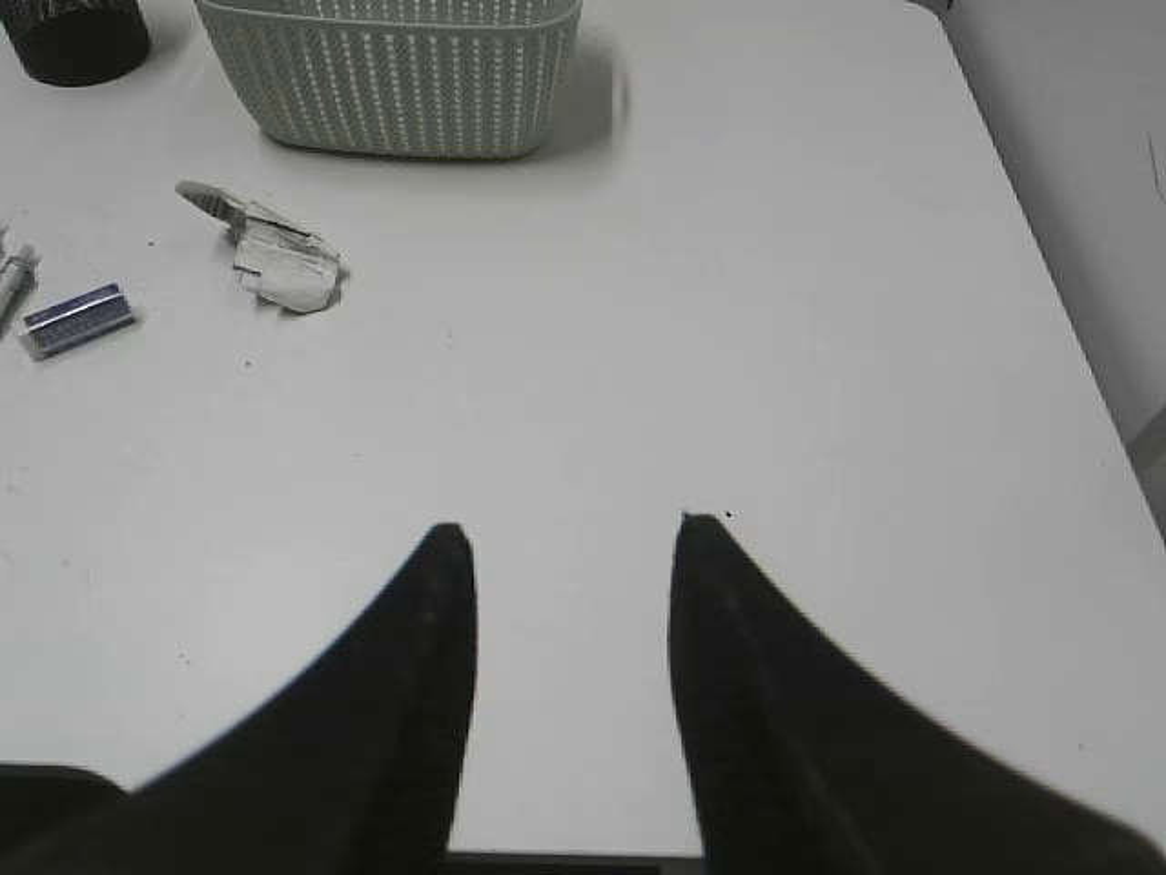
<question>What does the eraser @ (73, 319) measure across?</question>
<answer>Approx. 0.8in.</answer>
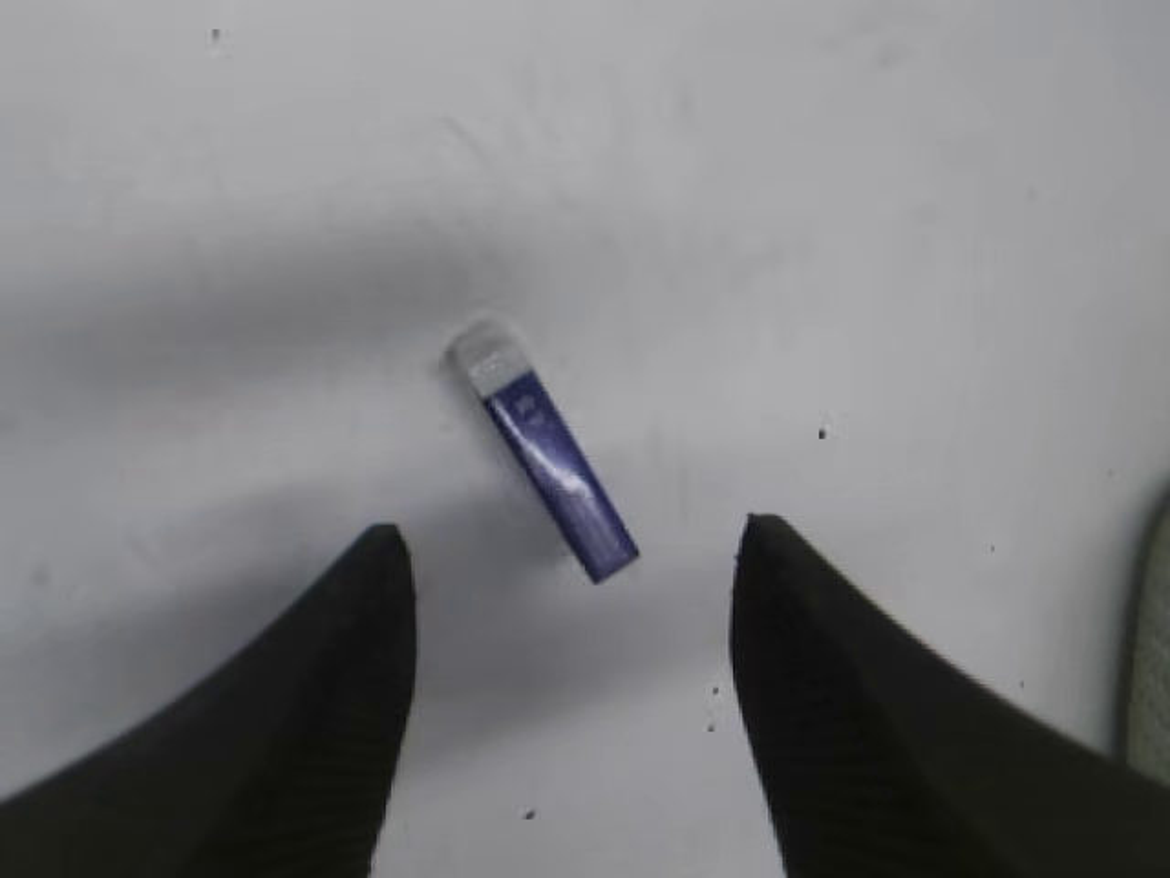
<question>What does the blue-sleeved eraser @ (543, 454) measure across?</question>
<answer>Approx. 0.5in.</answer>
